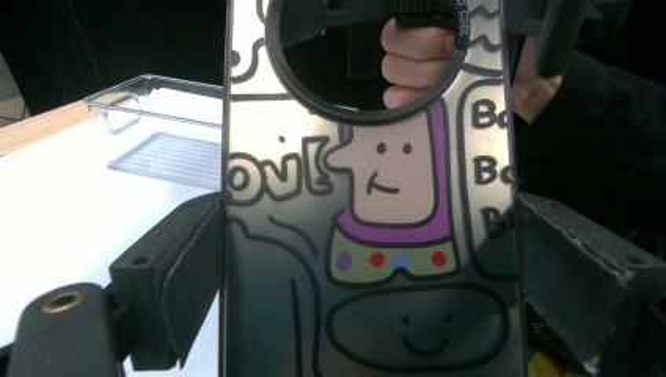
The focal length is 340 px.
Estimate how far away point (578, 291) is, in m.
0.06
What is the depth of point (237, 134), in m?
0.08
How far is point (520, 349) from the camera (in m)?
0.08
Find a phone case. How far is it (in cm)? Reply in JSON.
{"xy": [373, 291], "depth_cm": 7.8}
